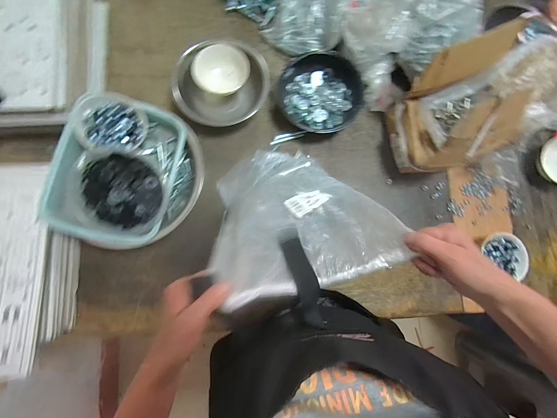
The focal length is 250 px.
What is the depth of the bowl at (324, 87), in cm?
68.9
